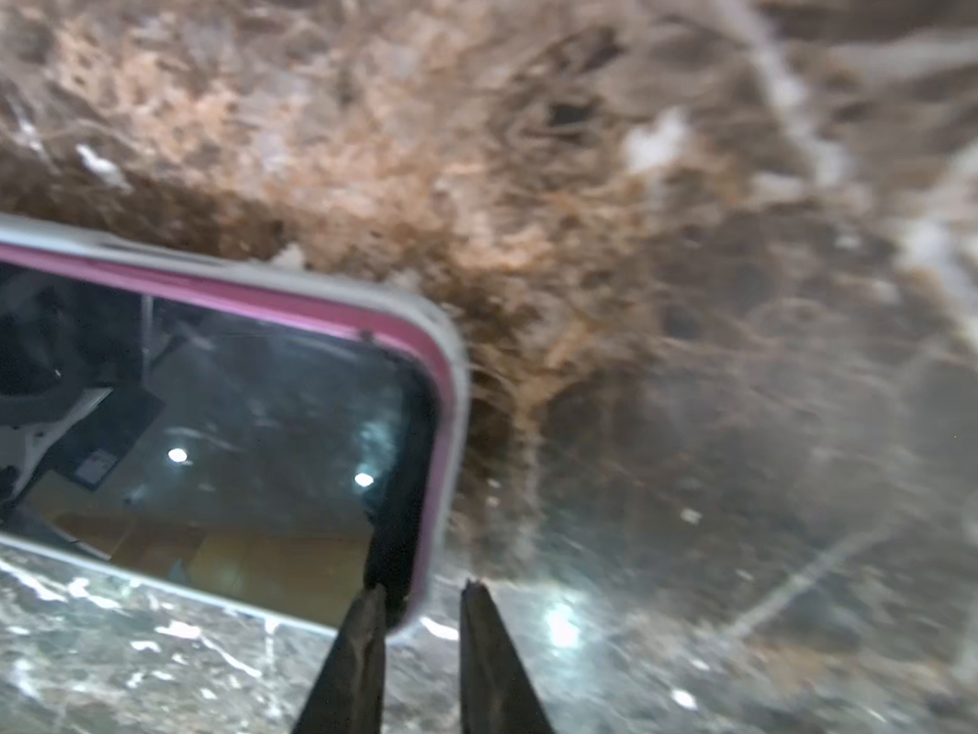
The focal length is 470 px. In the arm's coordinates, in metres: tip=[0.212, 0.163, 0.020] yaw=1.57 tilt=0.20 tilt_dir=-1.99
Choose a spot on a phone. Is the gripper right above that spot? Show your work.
Phone: at (192, 424)
Going straight down, the gripper lands at: (418, 611)
Error right in the image ≈ -0.043 m
Error up in the image ≈ 0.035 m
Image right, in the arm's axes = (cos(yaw), sin(yaw)) = (cos(1.57), sin(1.57)) = (0.001, 1.000)
Image up, in the arm's axes = (-sin(yaw), cos(yaw)) = (-1.000, 0.001)
Move = error right * image right + error up * image up = -0.043 * (0.001, 1.000) + 0.035 * (-1.000, 0.001) = (-0.035, -0.043) m
New position = tip + move = (0.212, 0.163) + (-0.035, -0.043) = (0.177, 0.120) m
Length of the move = sqrt((-0.035)^2 + (-0.043)^2) = 0.055 m
Lined up (within 0.02 m)? 0.055 >= 0.02, so no
